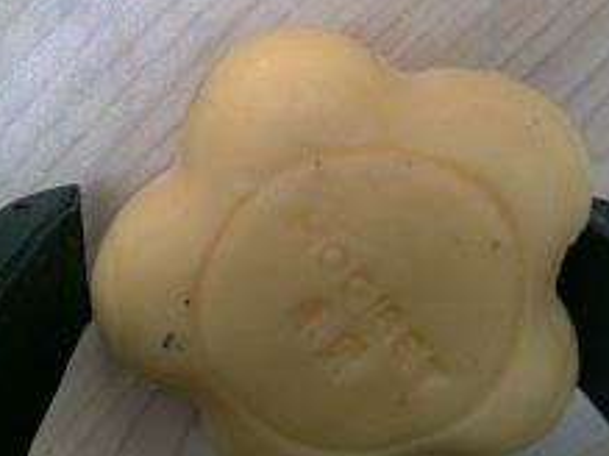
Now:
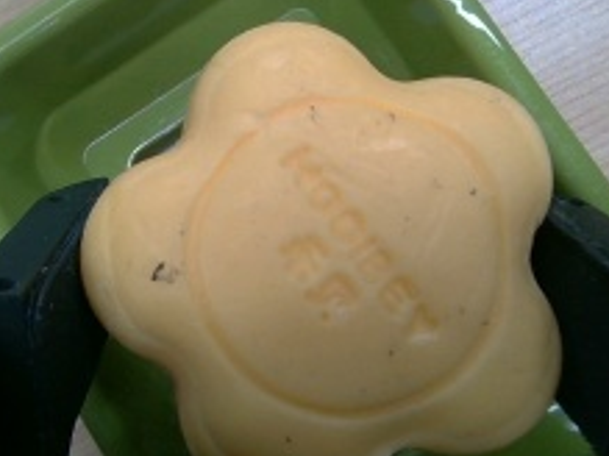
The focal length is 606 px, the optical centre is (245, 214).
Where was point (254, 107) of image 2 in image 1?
moved
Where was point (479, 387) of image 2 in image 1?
moved
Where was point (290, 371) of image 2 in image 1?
moved
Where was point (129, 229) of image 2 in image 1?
moved
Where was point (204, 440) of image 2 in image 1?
moved
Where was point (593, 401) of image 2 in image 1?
on the gripper
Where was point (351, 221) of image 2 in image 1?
moved
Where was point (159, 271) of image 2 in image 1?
moved
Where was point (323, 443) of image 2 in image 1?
moved
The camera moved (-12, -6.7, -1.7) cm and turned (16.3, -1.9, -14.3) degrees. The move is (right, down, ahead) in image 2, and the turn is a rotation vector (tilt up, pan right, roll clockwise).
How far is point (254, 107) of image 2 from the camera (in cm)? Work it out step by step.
Match in image 1: it moved, so can't triangulate
Depth: about 7.1 cm
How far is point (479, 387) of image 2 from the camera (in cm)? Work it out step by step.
Match in image 1: it moved, so can't triangulate
Depth: about 7.2 cm
